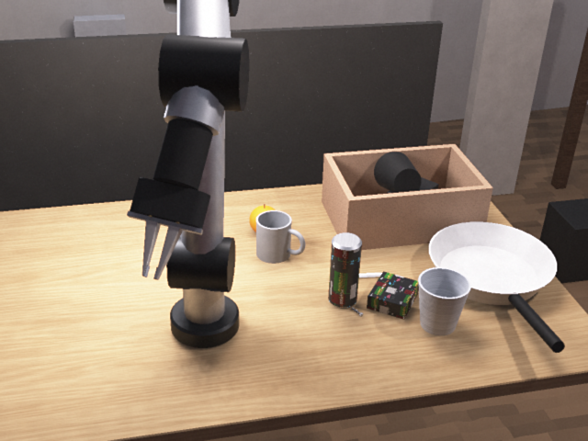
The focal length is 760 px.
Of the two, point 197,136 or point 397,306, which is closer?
point 197,136

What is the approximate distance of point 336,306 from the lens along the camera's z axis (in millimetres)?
1366

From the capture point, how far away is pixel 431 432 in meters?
2.35

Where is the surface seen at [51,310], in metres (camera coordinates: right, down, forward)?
(-0.431, 0.159, 1.345)

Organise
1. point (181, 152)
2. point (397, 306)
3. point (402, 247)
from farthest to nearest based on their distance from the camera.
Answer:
point (402, 247) > point (397, 306) > point (181, 152)

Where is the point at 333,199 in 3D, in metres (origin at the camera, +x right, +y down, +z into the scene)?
(0.082, -0.043, 1.584)

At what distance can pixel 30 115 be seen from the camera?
5.908 ft

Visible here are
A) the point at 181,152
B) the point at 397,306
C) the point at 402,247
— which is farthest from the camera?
the point at 402,247

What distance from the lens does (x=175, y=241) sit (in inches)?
35.55

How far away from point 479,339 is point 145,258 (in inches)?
26.14

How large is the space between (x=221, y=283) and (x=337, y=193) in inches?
16.57

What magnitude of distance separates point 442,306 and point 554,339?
0.18 m

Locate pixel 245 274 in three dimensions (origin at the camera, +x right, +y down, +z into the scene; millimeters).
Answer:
(-93, 103, 1451)

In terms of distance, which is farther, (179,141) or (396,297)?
(396,297)

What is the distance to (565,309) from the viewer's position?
138.4cm

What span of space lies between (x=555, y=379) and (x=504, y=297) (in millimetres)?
179

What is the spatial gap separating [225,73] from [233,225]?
0.72 m

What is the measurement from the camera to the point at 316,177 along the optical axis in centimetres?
206.5

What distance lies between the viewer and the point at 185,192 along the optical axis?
0.90 metres

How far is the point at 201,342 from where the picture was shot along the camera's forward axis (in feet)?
4.13

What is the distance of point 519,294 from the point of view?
4.441 ft

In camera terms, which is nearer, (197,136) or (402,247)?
(197,136)

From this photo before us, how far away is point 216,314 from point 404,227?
45.8 centimetres
